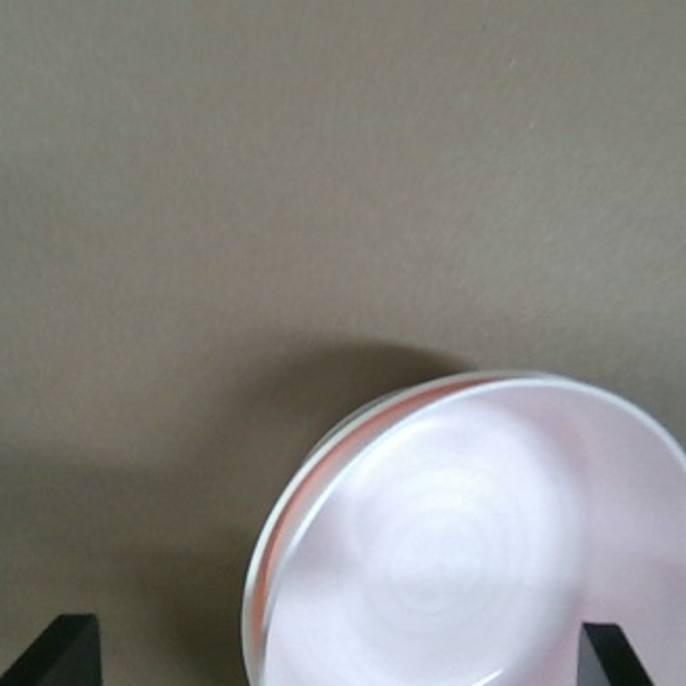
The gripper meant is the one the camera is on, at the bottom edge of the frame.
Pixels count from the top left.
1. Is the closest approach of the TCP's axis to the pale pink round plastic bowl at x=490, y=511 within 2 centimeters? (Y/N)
N
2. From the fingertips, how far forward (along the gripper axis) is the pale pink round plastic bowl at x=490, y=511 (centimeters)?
About 6.3 centimeters.
